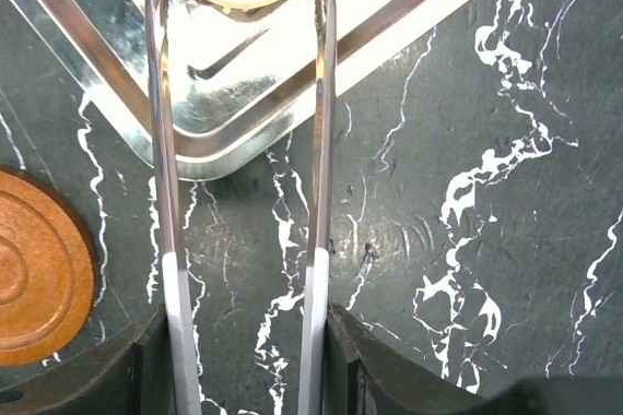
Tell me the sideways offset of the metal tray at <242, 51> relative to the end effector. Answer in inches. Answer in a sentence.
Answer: In the left-right direction, the metal tray at <242, 51> is displaced from the claw by 0.2 in to the left.
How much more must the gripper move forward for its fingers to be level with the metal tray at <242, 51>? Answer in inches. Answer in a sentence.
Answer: Measured along the approach axis, the fingertips are short of the metal tray at <242, 51> by 5.1 in.
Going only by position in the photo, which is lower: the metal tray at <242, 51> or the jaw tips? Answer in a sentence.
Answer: The jaw tips are lower in the photo.
